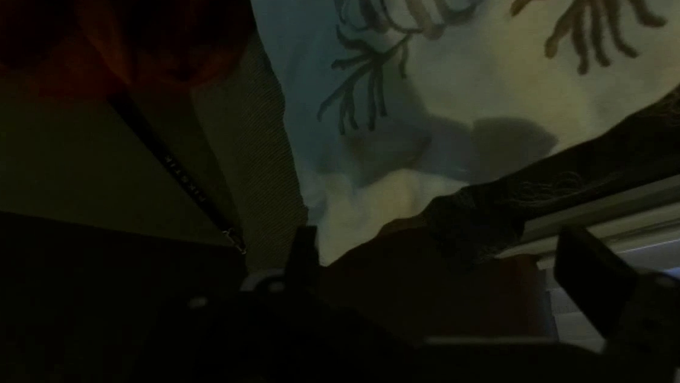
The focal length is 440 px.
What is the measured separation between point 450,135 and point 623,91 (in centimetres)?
7.1

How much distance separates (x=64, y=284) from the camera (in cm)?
103.3

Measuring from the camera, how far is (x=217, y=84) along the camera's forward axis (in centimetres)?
92.4

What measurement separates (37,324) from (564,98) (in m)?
1.138

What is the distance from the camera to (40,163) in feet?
3.151

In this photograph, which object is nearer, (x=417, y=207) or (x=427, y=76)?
(x=427, y=76)

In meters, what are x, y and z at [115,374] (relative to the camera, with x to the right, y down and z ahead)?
(-0.505, 0.412, 1.025)

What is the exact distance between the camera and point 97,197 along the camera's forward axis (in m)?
1.042

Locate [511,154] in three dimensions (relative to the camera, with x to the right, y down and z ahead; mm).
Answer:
(78, -17, 199)

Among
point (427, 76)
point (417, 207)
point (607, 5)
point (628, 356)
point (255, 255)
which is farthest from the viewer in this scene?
point (255, 255)

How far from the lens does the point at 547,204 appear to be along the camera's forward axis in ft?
1.155

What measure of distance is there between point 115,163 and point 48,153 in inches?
4.91

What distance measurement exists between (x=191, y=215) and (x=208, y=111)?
0.292m

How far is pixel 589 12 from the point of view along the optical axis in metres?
0.157

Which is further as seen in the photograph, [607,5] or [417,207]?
[417,207]

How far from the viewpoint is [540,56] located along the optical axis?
0.174 metres

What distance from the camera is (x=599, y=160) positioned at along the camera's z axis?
0.951ft

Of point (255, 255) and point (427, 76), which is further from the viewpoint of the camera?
point (255, 255)

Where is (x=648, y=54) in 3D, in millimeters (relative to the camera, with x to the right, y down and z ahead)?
(111, -49, 155)

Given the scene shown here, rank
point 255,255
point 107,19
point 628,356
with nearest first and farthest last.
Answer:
point 628,356
point 107,19
point 255,255

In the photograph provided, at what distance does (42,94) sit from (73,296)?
0.463 metres

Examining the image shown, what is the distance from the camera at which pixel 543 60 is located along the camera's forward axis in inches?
6.83

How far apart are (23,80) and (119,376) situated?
2.153ft
